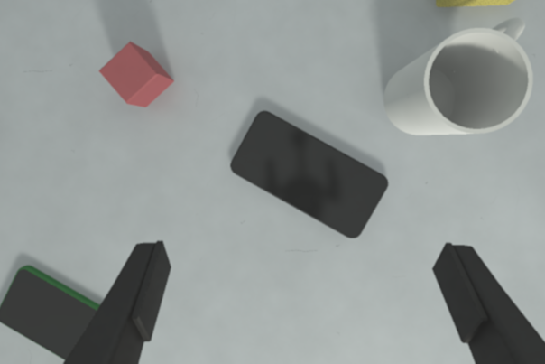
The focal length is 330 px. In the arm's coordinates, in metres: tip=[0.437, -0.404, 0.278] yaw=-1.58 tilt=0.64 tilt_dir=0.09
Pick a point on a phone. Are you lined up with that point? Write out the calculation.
Phone: at (309, 174)
Spot straight below the gripper: (300, 177)
Gap right in the image: about 0.009 m
Gap up in the image: about 0.003 m
Image right, in the arm's axes = (cos(yaw), sin(yaw)) = (cos(-1.58), sin(-1.58)) = (-0.009, -1.000)
Image up, in the arm's axes = (-sin(yaw), cos(yaw)) = (1.000, -0.009)
Move = gap right * image right + gap up * image up = 0.009 * (-0.009, -1.000) + 0.003 * (1.000, -0.009) = (0.003, -0.009) m
New position = tip + move = (0.437, -0.404) + (0.003, -0.009) = (0.440, -0.413) m
Length of the move = sqrt(0.003^2 + (-0.009)^2) = 0.009 m
Lined up (within 0.02 m)? 0.009 < 0.02, so yes
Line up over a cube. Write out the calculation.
Cube: at (136, 75)
Spot straight below the gripper: (300, 177)
Gap right in the image: about -0.151 m
Gap up in the image: about 0.096 m
Image right, in the arm's axes = (cos(yaw), sin(yaw)) = (cos(-1.58), sin(-1.58)) = (-0.009, -1.000)
Image up, in the arm's axes = (-sin(yaw), cos(yaw)) = (1.000, -0.009)
Move = gap right * image right + gap up * image up = -0.151 * (-0.009, -1.000) + 0.096 * (1.000, -0.009) = (0.097, 0.150) m
New position = tip + move = (0.437, -0.404) + (0.097, 0.150) = (0.534, -0.254) m
Length of the move = sqrt(0.097^2 + 0.150^2) = 0.179 m
Lined up before moving (within 0.02 m)? 0.179 >= 0.02, so no
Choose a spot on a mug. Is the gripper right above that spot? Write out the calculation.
Mug: at (463, 84)
Spot straight below the gripper: (300, 177)
Gap right in the image: about 0.148 m
Gap up in the image: about 0.090 m
Image right, in the arm's axes = (cos(yaw), sin(yaw)) = (cos(-1.58), sin(-1.58)) = (-0.009, -1.000)
Image up, in the arm's axes = (-sin(yaw), cos(yaw)) = (1.000, -0.009)
Move = gap right * image right + gap up * image up = 0.148 * (-0.009, -1.000) + 0.090 * (1.000, -0.009) = (0.089, -0.149) m
New position = tip + move = (0.437, -0.404) + (0.089, -0.149) = (0.526, -0.553) m
Length of the move = sqrt(0.089^2 + (-0.149)^2) = 0.174 m
Lined up (within 0.02 m)? 0.174 >= 0.02, so no
